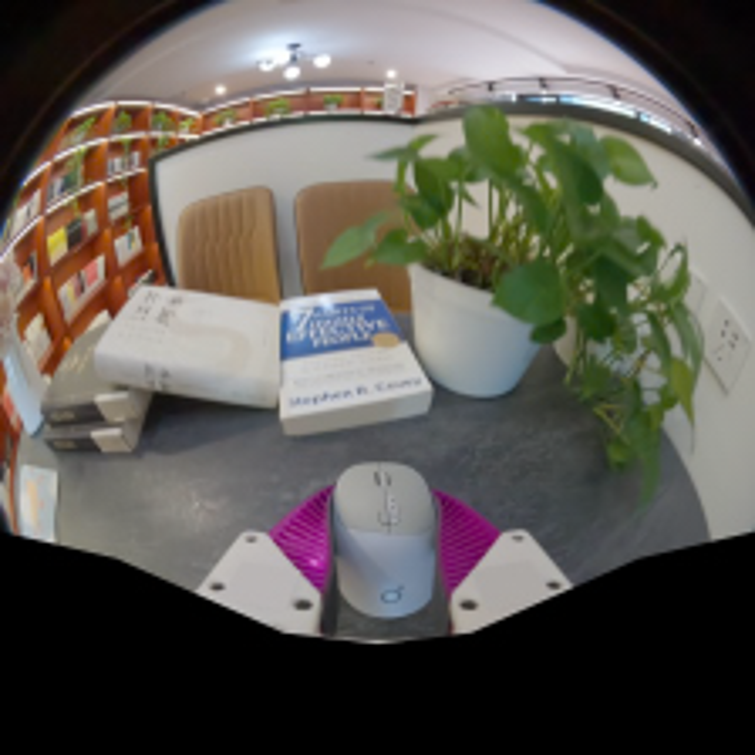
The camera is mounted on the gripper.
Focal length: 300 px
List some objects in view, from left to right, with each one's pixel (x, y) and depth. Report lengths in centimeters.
white book: [183, 342], 24.9 cm
brown leather chair: [227, 244], 91.3 cm
brown leather chair: [325, 210], 73.7 cm
white book: [345, 362], 29.8 cm

